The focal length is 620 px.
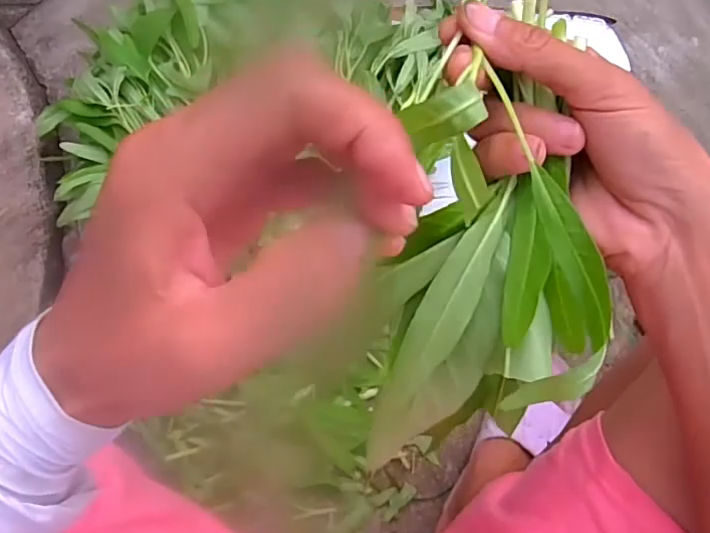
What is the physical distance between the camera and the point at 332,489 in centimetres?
60.8

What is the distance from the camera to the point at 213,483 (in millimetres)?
603

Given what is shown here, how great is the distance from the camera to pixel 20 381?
0.530 ft

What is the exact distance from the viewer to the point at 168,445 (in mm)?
599

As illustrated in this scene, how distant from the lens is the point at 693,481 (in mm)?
249

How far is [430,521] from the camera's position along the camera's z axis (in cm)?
61.0

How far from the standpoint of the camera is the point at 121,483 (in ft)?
1.123

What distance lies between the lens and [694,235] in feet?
0.652

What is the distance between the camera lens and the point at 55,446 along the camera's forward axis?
0.548 feet
